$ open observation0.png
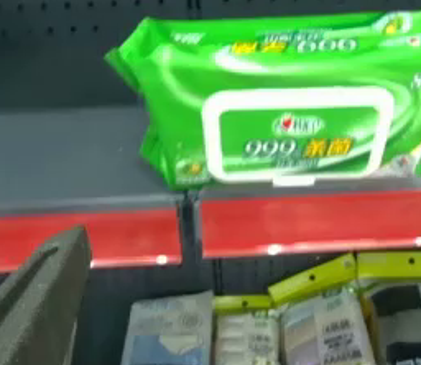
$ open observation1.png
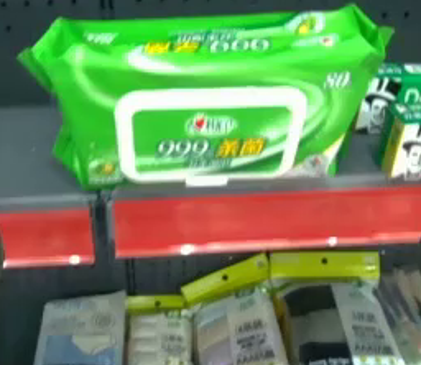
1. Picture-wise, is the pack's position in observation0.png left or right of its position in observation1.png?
right
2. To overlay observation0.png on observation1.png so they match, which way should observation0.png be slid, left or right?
left
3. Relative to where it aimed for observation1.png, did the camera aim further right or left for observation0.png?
left
